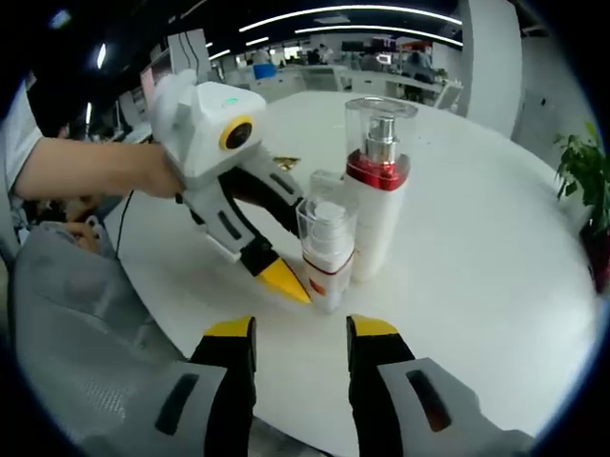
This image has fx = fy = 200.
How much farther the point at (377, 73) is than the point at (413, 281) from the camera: 1887 mm.
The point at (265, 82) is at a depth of 2196 mm.
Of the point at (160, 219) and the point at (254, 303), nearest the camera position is the point at (254, 303).
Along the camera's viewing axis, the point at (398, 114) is 84 mm out.
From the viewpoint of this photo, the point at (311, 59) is 3685 mm away.
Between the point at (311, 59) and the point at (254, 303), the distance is 5545 mm.
